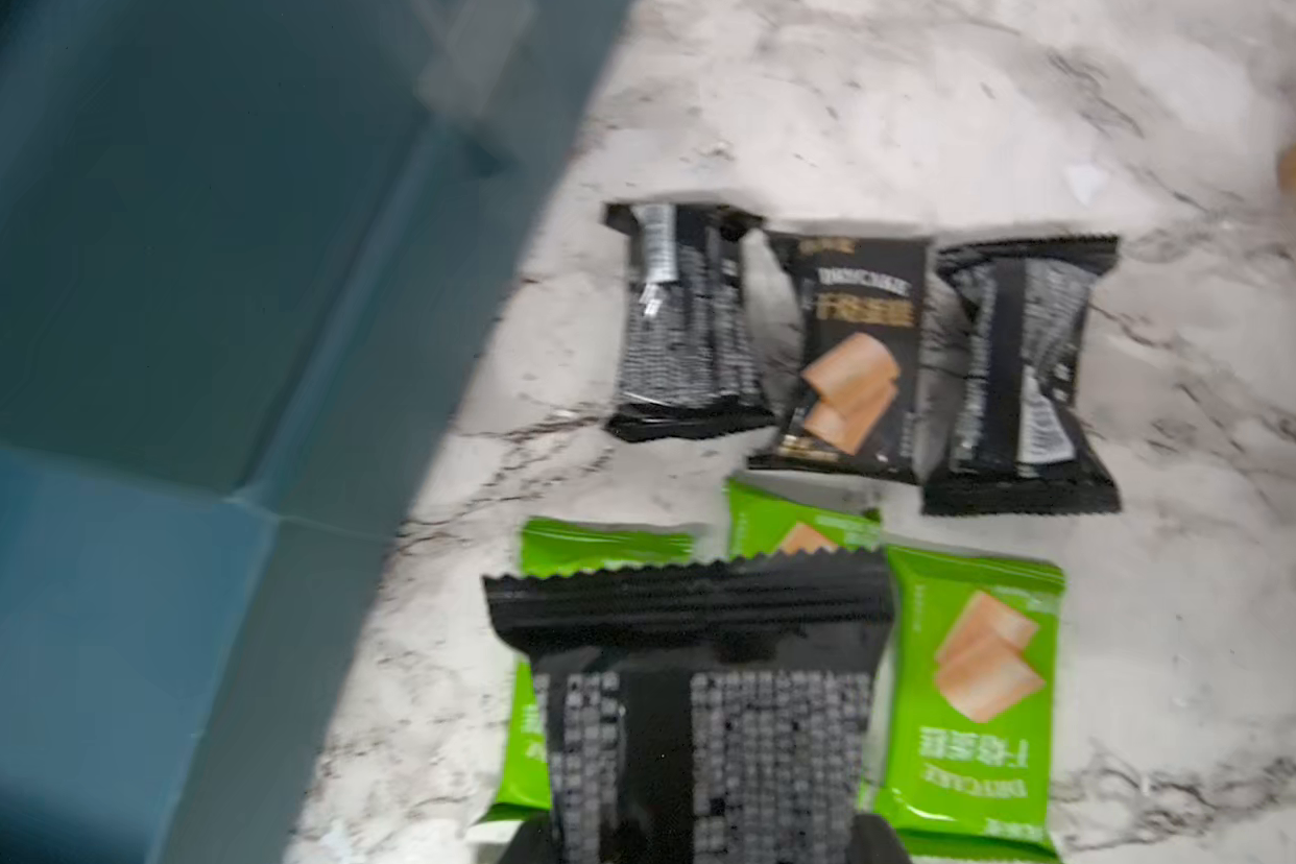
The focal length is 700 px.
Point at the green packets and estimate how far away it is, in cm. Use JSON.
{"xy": [974, 700], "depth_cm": 19.6}
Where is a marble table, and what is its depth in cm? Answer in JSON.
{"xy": [1196, 114], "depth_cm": 24.3}
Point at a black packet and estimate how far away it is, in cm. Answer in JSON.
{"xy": [702, 712], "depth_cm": 8.7}
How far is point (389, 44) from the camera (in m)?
0.143
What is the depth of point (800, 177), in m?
0.244
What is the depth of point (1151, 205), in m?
0.237
